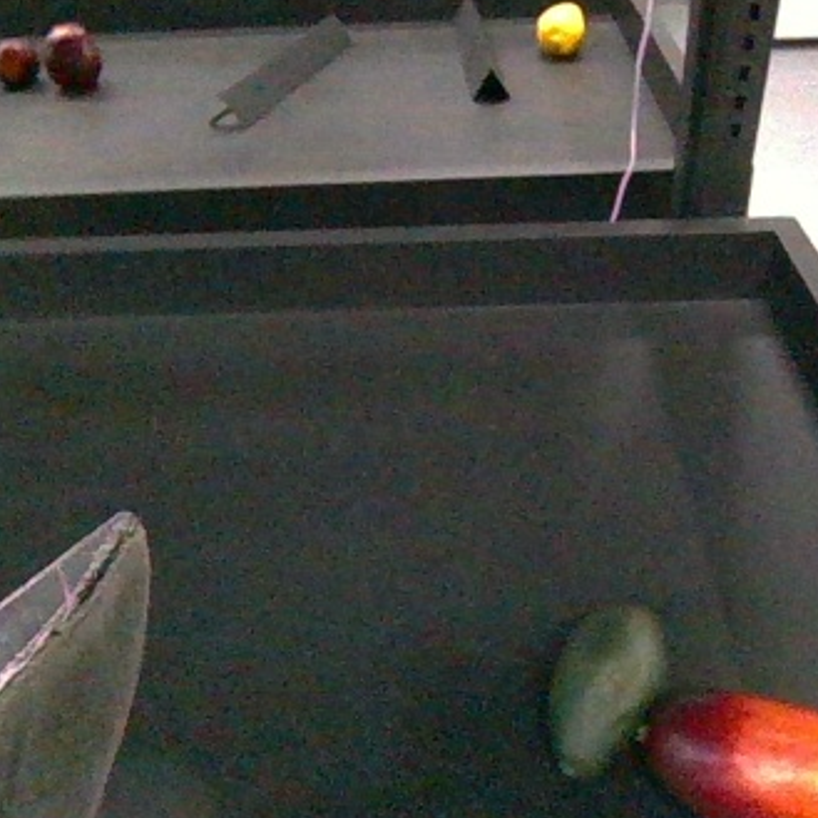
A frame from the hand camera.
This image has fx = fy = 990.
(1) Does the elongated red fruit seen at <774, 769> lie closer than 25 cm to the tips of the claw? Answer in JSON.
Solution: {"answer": false}
